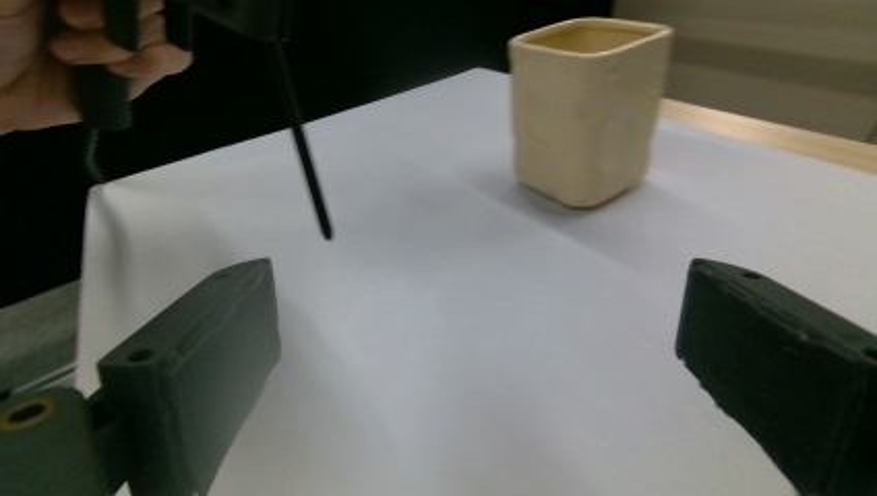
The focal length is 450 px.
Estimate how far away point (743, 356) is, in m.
0.08
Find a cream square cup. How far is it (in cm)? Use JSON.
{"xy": [588, 63], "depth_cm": 25.4}
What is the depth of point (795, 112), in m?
1.20
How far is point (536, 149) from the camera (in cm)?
31.7
